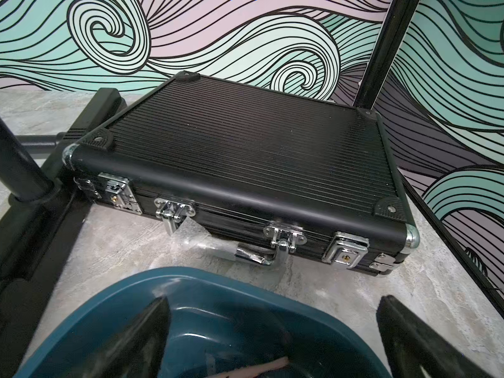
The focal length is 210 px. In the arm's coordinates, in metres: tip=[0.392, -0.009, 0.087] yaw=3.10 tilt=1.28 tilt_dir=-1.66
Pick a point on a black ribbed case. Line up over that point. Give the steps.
Black ribbed case: at (243, 157)
Spot straight below the gripper: (257, 347)
Error right in the image ≈ -0.023 m
Error up in the image ≈ 0.131 m
Image right, in the arm's axes = (cos(yaw), sin(yaw)) = (cos(3.10), sin(3.10)) = (-0.999, 0.042)
Image up, in the arm's axes = (-sin(yaw), cos(yaw)) = (-0.042, -0.999)
Move = error right × image right + error up × image up = -0.023 × (-0.999, 0.042) + 0.131 × (-0.042, -0.999) = (0.017, -0.132) m
New position = tip + move = (0.392, -0.009) + (0.017, -0.132) = (0.409, -0.141) m
Length of the move = √(0.017² + (-0.132)²) = 0.133 m
Lined up before the move (within 0.02 m)? 0.133 ≥ 0.02, so no
